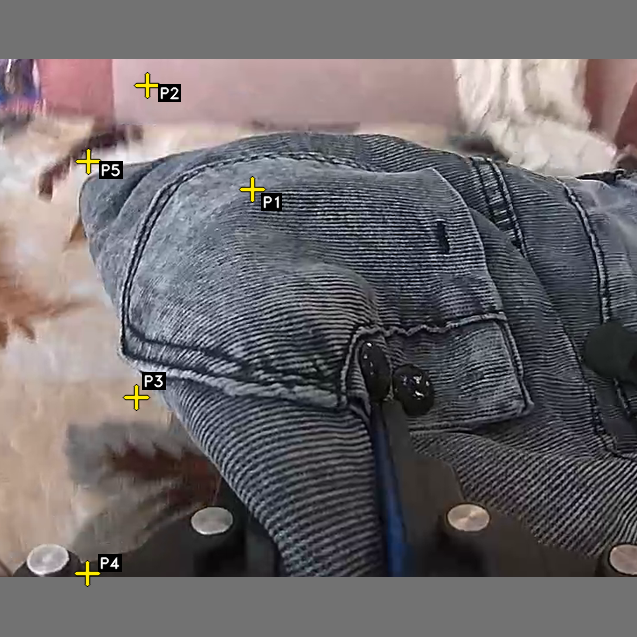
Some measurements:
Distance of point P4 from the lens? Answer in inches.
2.8 inches

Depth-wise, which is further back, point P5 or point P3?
point P5

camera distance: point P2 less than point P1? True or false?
false

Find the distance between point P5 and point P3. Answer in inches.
11.9 inches

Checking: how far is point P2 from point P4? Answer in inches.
22.3 inches

